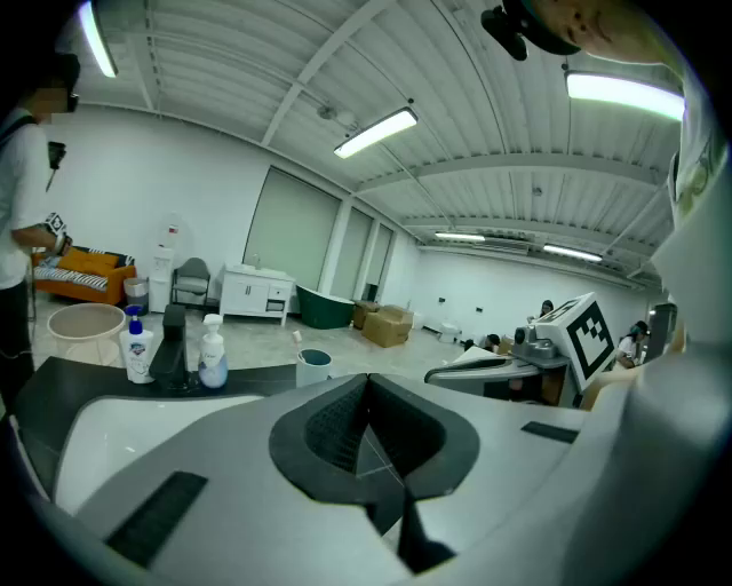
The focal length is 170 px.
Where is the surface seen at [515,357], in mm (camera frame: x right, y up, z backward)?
(166, -73, -149)

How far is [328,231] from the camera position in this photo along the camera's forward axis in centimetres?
357.6

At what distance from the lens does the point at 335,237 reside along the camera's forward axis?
358.8cm

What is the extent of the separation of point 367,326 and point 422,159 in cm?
300.4

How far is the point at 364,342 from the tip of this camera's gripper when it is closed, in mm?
3045

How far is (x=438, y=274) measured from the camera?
5313mm

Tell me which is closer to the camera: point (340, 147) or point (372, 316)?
point (340, 147)

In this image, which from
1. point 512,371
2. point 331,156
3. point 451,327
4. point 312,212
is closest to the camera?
point 512,371

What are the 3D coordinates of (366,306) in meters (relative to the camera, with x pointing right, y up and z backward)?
(0.036, -0.308, -3.585)

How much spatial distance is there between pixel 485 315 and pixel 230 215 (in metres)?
6.071

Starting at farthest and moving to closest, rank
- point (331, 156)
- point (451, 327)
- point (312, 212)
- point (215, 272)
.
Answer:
point (451, 327), point (312, 212), point (331, 156), point (215, 272)

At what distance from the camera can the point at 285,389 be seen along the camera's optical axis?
0.389 meters

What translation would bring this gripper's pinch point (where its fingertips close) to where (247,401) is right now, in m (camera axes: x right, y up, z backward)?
(-0.283, -0.205, -0.211)

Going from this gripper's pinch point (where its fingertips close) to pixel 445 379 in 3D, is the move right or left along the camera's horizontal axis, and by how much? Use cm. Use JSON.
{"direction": "right", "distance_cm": 7.0}

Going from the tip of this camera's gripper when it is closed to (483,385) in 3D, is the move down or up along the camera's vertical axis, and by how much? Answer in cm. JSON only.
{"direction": "down", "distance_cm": 3.3}

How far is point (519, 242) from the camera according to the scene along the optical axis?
3300 millimetres

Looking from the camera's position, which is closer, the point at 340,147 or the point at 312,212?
the point at 340,147

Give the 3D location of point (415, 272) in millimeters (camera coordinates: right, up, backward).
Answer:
(1778, 645, -5894)

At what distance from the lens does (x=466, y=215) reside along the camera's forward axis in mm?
3386

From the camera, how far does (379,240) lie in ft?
15.329

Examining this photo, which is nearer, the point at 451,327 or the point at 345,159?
the point at 345,159

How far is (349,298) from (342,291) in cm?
30.4

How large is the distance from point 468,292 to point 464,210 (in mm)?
2443

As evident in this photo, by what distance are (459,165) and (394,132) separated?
107.5 centimetres

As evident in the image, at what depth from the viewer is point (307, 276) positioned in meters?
3.458

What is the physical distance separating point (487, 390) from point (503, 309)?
17.089 feet

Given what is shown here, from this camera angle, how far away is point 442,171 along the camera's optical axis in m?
2.037
